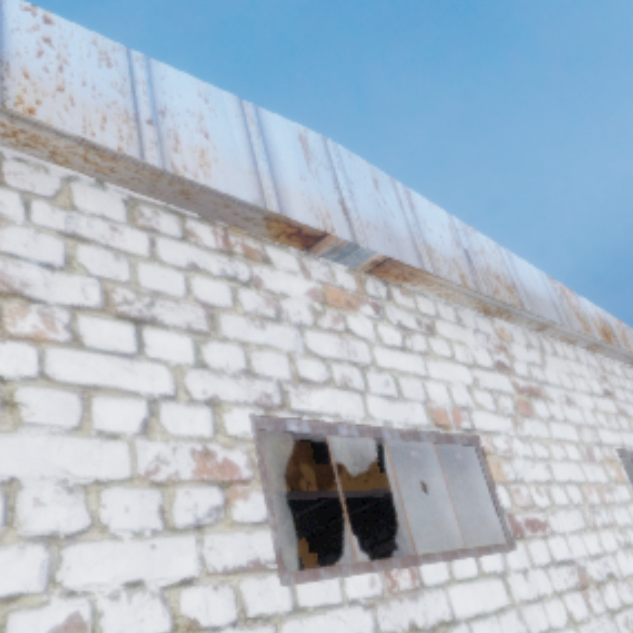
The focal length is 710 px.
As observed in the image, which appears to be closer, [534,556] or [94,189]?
[94,189]

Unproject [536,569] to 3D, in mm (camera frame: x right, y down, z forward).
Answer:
(1983, 2224, 6384)

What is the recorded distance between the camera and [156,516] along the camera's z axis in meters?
3.92

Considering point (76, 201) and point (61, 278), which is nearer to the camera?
point (61, 278)

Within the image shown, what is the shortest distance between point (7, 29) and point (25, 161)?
0.80 metres

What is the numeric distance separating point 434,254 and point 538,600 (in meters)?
3.33

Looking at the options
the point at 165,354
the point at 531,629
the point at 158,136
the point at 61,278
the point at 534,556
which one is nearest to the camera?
the point at 61,278

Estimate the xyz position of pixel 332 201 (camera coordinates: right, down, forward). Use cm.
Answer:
(16, -104, 623)

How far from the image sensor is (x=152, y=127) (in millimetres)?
4891

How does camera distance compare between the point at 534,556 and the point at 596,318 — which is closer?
the point at 534,556

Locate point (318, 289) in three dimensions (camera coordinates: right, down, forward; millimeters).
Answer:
(45, -245, 5980)

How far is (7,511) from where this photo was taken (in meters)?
3.40

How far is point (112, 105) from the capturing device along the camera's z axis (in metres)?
4.70

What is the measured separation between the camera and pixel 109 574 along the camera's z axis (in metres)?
3.60

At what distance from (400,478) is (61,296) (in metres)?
10.4

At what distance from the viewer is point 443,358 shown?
6983 millimetres

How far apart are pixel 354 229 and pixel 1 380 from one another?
11.1ft

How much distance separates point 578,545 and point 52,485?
551 cm

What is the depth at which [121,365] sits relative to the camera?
420 centimetres

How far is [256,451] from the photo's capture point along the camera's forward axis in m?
4.67

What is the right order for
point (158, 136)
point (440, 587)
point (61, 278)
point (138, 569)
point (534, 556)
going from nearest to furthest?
1. point (138, 569)
2. point (61, 278)
3. point (158, 136)
4. point (440, 587)
5. point (534, 556)

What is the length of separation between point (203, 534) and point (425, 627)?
1.89 meters

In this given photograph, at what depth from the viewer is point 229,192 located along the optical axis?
17.0 ft
